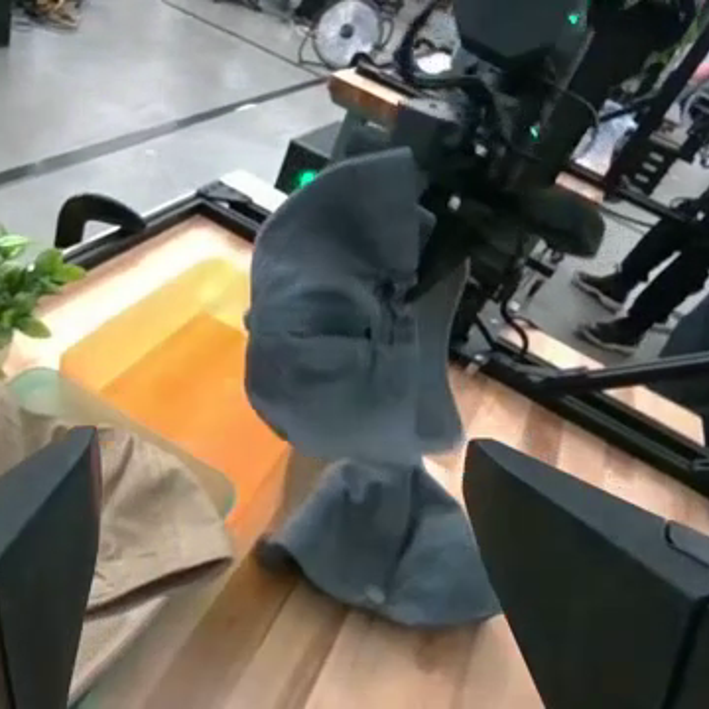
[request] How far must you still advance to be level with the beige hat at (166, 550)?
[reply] ~23.0 cm
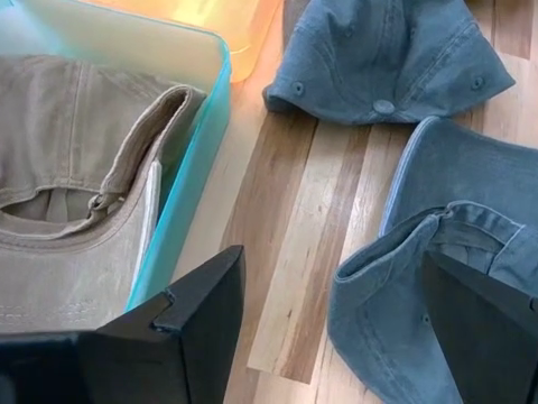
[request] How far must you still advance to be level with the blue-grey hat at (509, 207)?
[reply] ~16.2 cm
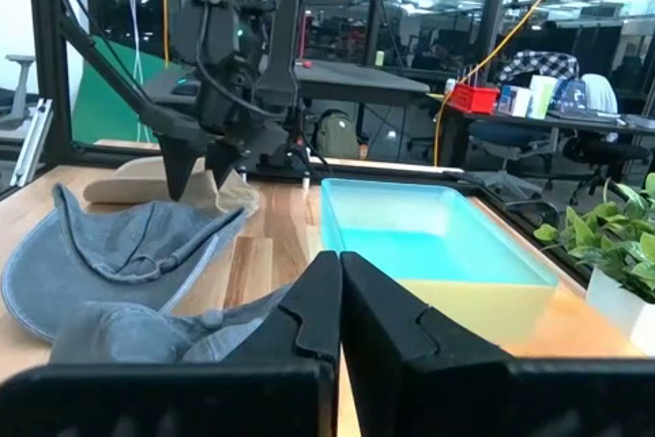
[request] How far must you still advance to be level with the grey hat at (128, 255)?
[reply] ~29.6 cm
